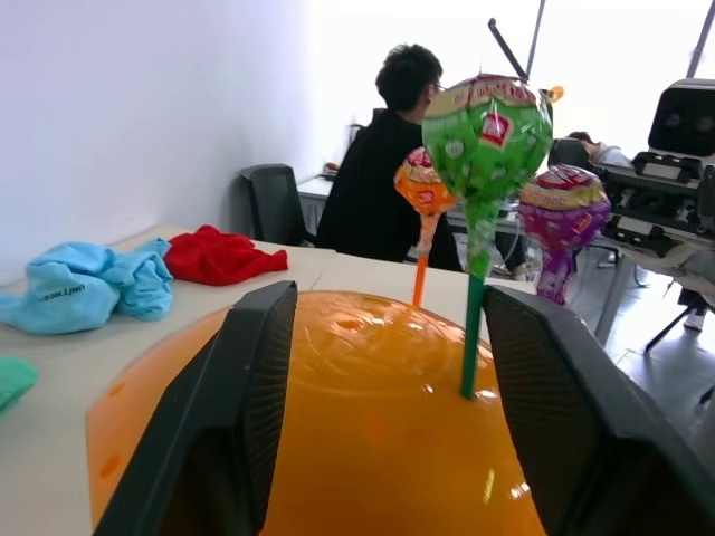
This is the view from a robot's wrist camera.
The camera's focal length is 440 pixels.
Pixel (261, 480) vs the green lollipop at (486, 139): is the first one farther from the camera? no
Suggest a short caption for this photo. Wrapped lollipops on a shiny orange dome
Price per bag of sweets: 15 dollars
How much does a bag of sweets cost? A bag of sweets costs 15 dollars.
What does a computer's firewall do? A firewall monitors network traffic and blocks connections that its rules don't allow.
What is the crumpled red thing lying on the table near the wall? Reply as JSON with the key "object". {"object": "cloth"}
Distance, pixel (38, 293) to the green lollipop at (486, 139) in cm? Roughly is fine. Roughly 60 cm in a straight line.
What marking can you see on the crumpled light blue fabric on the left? It has a small line of dark printed lettering on it.
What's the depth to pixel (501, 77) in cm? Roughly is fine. Around 11 cm.
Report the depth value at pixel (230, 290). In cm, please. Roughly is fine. It's about 70 cm away.
